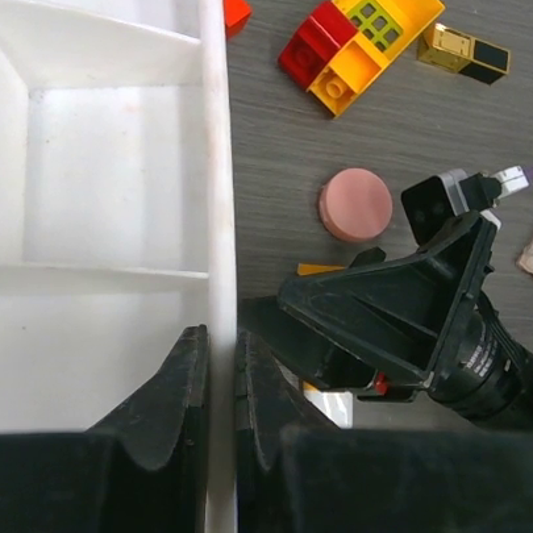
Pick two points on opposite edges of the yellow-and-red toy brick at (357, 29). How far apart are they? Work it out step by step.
True span ≈ 6.1 cm
Edge pixels: (330, 2), (390, 62)
Span in the image = √((390 - 330)² + (62 - 2)²) = 85 px
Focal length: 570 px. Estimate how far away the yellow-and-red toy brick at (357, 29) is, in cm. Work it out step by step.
Depth = focal length · true span / span in the image = 570 · 6.1 / 85 = 40.9 cm
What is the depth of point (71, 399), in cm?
17.3
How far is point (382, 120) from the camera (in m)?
0.463
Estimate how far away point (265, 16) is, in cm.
45.1
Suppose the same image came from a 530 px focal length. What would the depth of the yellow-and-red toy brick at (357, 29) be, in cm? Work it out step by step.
Depth = focal length · true span / span in the image = 530 · 6.1 / 85 = 38.0 cm
